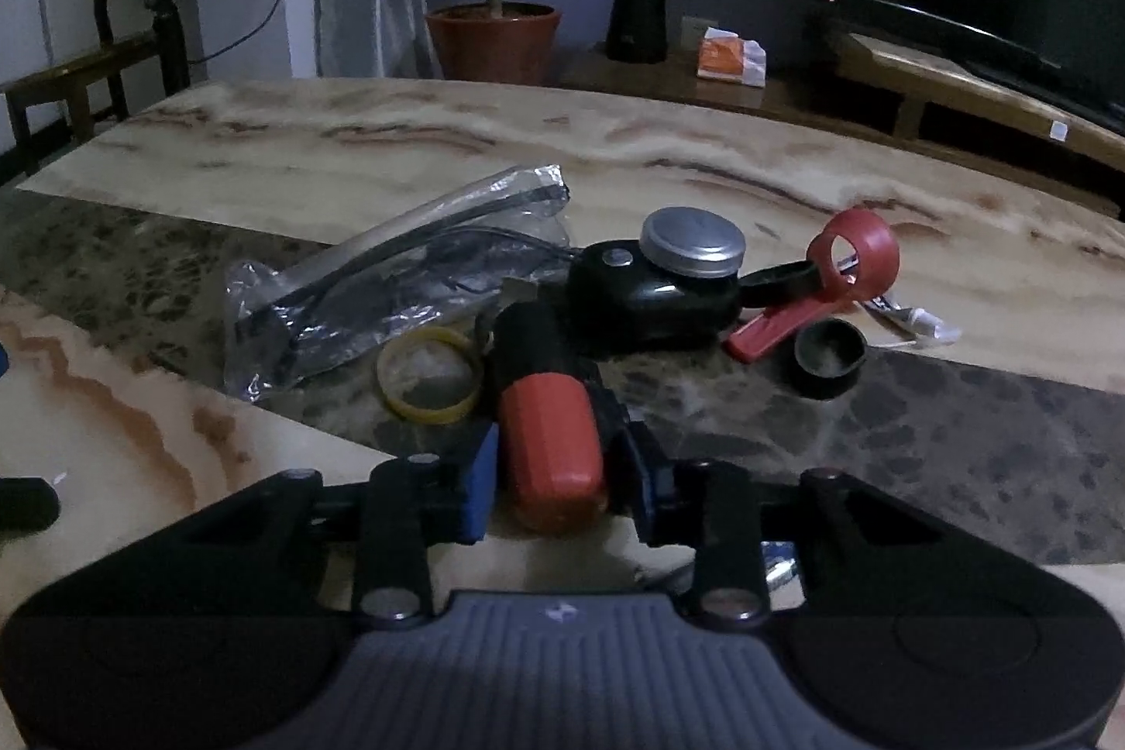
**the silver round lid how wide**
3.8 cm

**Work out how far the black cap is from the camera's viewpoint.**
20.3 cm

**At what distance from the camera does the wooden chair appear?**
93.1 cm

